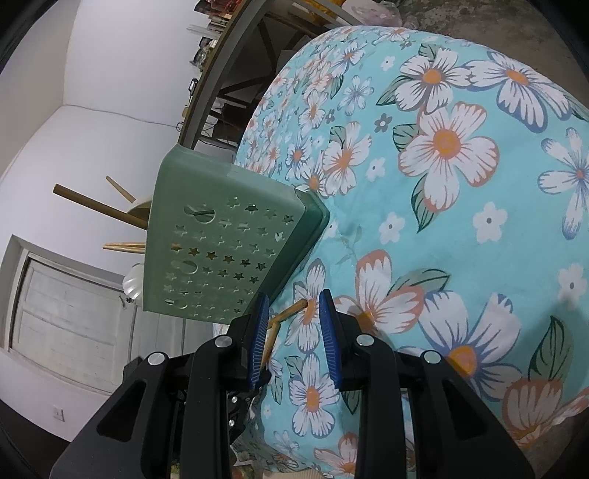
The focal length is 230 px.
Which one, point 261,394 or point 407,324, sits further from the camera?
point 261,394

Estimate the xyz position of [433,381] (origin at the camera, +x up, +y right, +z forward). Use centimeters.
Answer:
(-4.5, 4.6, 5.3)

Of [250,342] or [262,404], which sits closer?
[250,342]

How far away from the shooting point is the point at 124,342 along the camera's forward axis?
118.0 centimetres

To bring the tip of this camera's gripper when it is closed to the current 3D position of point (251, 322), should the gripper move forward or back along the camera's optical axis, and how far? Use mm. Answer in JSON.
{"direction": "back", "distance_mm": 33}

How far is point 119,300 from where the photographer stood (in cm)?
130.1

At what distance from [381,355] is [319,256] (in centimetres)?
11.9

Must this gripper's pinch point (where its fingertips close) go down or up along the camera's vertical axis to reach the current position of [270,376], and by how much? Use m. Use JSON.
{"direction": "down", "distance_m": 0.098}

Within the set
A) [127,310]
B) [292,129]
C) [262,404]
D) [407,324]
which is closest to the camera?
[407,324]

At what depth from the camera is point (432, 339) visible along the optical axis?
3.40 inches

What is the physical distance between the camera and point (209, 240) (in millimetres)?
180

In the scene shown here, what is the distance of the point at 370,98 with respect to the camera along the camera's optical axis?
163 mm

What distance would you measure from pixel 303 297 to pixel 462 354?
136 millimetres

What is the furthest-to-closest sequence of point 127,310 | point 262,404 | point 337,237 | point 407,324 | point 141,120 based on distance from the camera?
point 141,120 → point 127,310 → point 262,404 → point 337,237 → point 407,324

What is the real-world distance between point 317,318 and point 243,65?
1825mm

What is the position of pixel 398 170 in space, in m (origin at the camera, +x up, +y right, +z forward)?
(0.046, 0.068, 0.128)

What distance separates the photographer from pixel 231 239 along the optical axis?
0.186m

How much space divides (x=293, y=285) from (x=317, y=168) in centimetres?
11.7

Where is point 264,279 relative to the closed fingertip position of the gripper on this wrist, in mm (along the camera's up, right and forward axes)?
(0, -28, 95)

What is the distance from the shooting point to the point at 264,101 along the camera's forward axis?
1.464 ft

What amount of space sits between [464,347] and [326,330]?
0.219ft

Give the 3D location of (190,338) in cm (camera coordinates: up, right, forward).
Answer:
(-72.0, -77.3, 149.6)

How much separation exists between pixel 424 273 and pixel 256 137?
46.7 centimetres

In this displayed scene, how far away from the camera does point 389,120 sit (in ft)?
0.463

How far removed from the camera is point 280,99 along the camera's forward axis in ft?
1.314

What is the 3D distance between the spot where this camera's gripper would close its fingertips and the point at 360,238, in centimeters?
6.3
